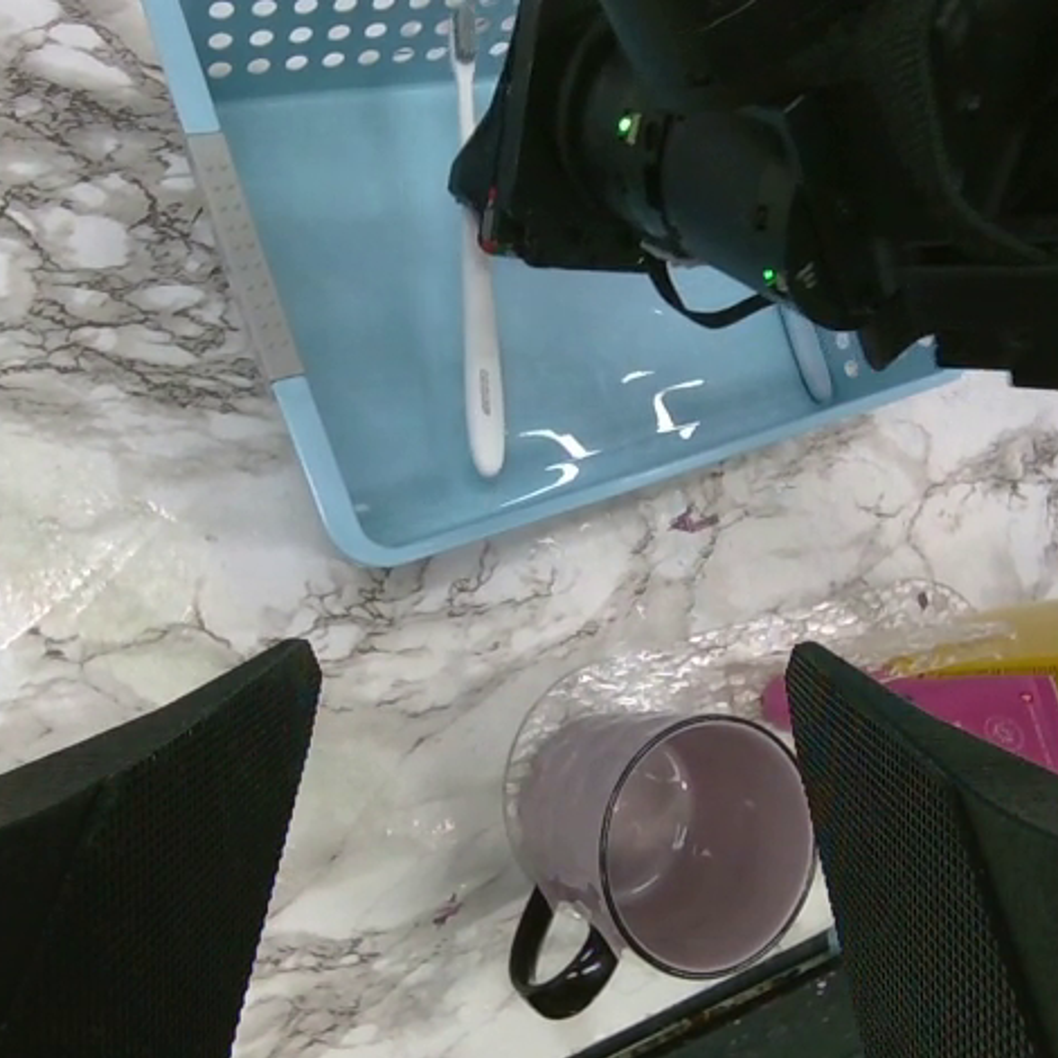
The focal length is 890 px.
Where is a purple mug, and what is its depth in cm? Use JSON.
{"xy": [665, 827], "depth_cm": 38.2}
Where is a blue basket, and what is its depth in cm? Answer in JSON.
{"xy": [316, 102], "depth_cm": 36.7}
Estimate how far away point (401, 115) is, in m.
0.38
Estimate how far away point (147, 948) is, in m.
0.09
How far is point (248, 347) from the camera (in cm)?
34.6
